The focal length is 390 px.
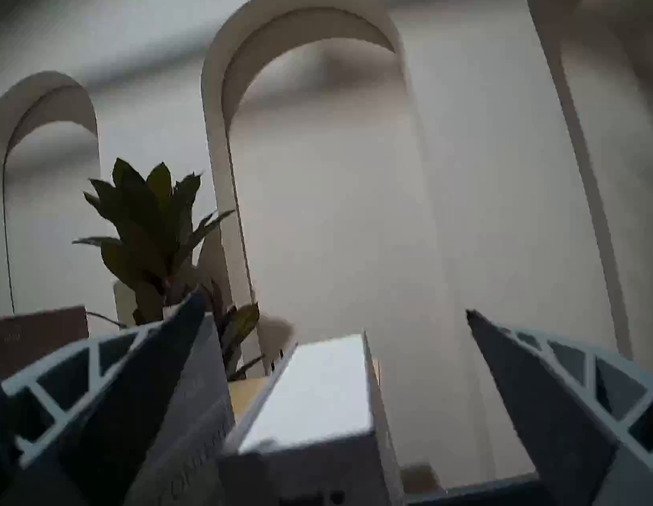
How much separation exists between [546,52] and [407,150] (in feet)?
2.38

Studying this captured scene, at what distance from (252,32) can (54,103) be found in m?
1.09

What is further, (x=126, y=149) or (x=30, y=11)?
(x=30, y=11)

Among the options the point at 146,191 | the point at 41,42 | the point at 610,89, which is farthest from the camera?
the point at 41,42

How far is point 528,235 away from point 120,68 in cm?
173.3

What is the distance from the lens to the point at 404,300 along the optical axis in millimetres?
1512

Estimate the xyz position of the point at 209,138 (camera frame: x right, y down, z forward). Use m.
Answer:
(-0.459, -0.438, 1.463)

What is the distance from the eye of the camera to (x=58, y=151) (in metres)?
1.77

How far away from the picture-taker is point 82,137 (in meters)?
1.75

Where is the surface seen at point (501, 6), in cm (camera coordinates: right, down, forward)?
(64.9, -90.5, 126.1)

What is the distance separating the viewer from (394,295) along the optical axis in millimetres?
1519

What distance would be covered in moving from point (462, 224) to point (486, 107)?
42.5 cm

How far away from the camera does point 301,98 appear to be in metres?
1.58

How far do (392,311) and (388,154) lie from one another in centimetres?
62.1

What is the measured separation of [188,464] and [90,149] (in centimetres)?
195.0

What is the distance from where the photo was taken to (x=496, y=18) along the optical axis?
1.26m

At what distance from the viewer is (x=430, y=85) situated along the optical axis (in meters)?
1.31

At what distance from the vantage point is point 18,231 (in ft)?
5.95

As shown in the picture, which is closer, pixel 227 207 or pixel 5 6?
pixel 227 207

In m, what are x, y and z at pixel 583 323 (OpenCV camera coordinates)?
(0.859, 0.248, 1.226)

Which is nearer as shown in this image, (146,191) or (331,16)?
(146,191)

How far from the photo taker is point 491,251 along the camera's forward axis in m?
1.28

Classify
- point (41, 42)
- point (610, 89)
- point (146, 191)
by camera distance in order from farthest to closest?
point (41, 42)
point (610, 89)
point (146, 191)
